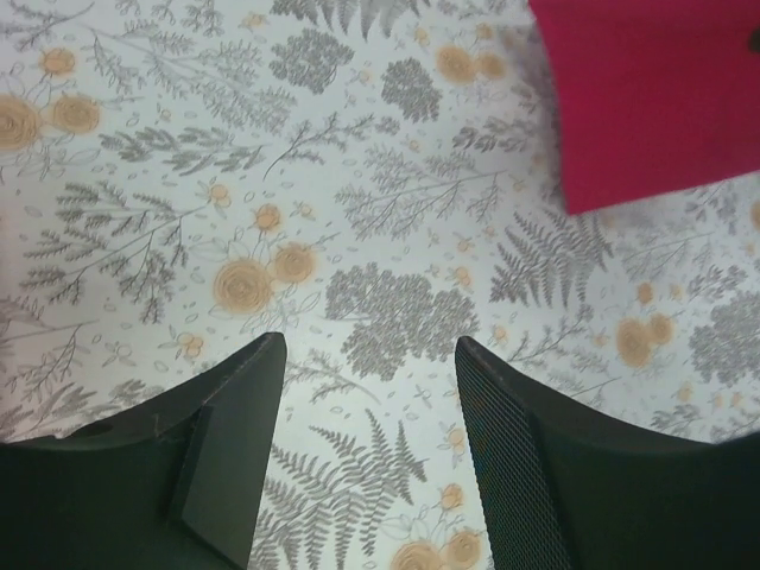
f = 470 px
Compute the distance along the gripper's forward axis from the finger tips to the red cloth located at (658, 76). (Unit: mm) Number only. 295
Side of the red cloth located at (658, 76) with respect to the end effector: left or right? right
